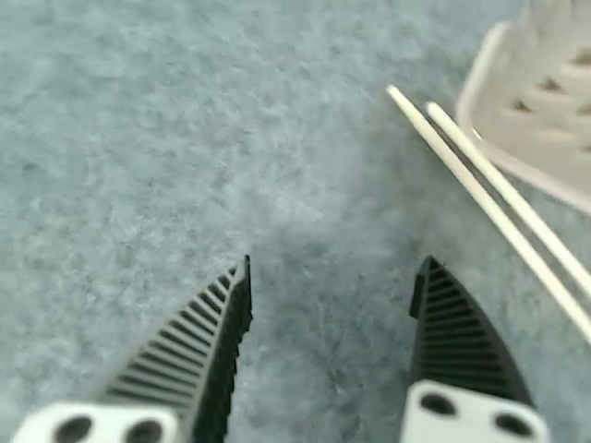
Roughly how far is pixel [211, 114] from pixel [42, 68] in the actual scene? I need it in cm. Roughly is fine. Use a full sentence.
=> The direct distance between pixel [211, 114] and pixel [42, 68] works out to 7 cm.
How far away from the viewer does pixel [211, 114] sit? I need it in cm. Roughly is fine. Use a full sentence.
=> From where the picture was taken, pixel [211, 114] is about 17 cm away.
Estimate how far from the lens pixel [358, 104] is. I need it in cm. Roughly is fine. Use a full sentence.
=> In this image, the depth of pixel [358, 104] is roughly 18 cm.
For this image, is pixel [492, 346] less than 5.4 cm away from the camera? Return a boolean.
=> False
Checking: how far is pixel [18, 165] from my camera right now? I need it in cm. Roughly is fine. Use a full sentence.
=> Pixel [18, 165] appears at a camera distance of 16 cm.
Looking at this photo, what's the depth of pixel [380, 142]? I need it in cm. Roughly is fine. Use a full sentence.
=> The scene depth at pixel [380, 142] is 18 cm.
